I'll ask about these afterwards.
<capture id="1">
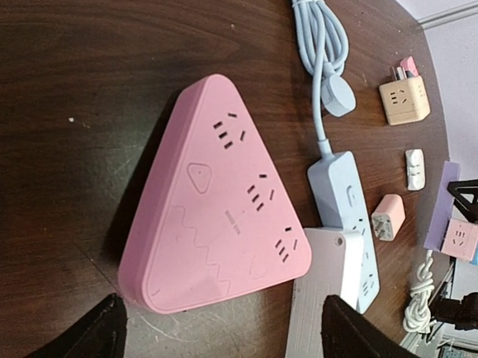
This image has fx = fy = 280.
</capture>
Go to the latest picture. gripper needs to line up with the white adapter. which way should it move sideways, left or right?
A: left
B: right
B: right
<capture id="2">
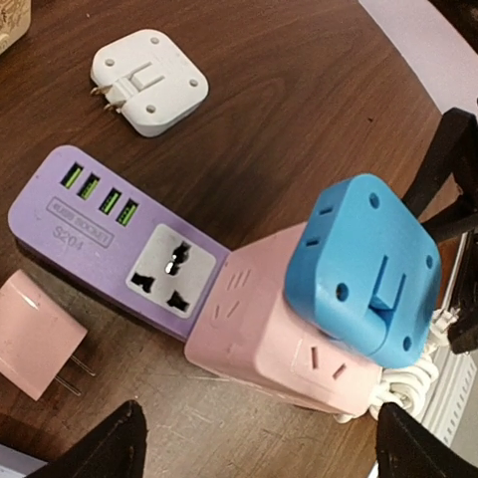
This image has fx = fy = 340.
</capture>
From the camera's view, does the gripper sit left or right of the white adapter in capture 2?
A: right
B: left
A: right
